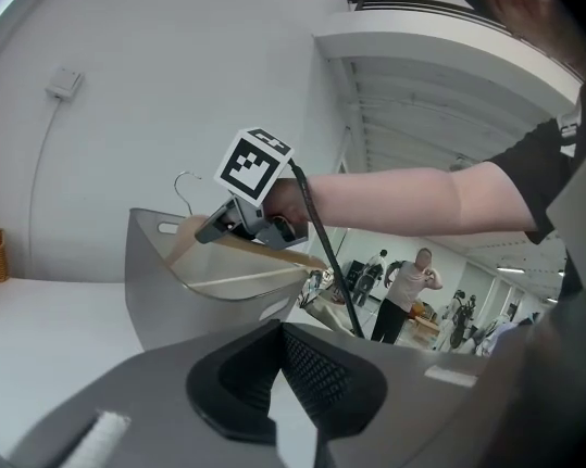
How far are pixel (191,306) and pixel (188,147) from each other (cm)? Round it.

60 cm

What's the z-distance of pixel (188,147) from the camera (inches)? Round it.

19 in

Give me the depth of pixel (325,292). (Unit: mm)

3106 mm

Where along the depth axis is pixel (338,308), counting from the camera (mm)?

2371 mm

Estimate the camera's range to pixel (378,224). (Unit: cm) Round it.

22 cm

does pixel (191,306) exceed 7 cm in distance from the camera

yep

